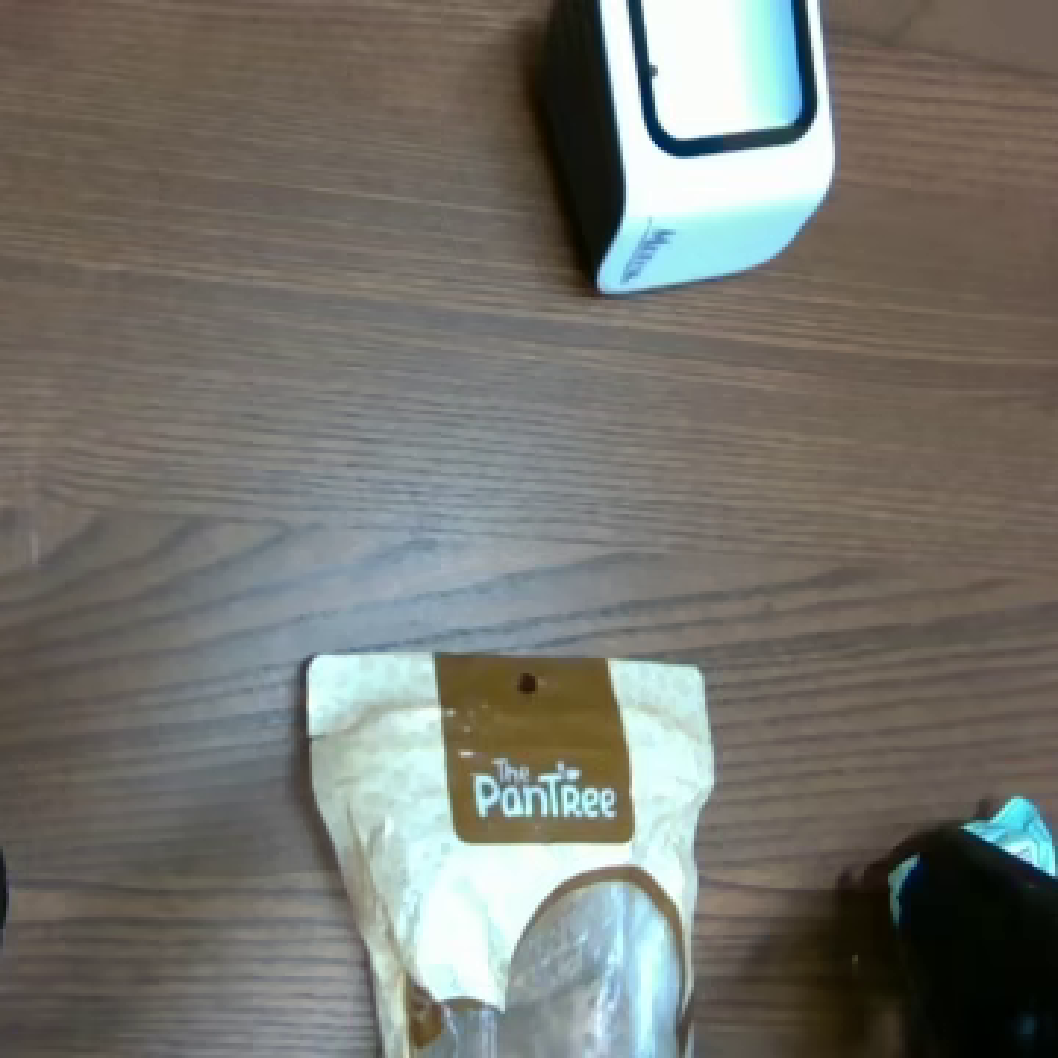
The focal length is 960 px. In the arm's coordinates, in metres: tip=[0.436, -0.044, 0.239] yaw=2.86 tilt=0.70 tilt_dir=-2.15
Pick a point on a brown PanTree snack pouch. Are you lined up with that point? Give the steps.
Brown PanTree snack pouch: at (509, 768)
Spot straight below the gripper: (267, 771)
Gap right in the image ≈ 0.077 m
Gap up in the image ≈ 0.003 m
Image right, in the arm's axes = (cos(yaw), sin(yaw)) = (cos(2.86), sin(2.86)) = (-0.961, 0.278)
Image up, in the arm's axes = (-sin(yaw), cos(yaw)) = (-0.278, -0.961)
Move = gap right × image right + gap up × image up = 0.077 × (-0.961, 0.278) + 0.003 × (-0.278, -0.961) = (-0.075, 0.019) m
Goal = tip + move = (0.436, -0.044) + (-0.075, 0.019) = (0.361, -0.025) m
Length of the move = √((-0.075)² + 0.019²) = 0.077 m
Lined up (within 0.02 m)? 0.077 ≥ 0.02, so no
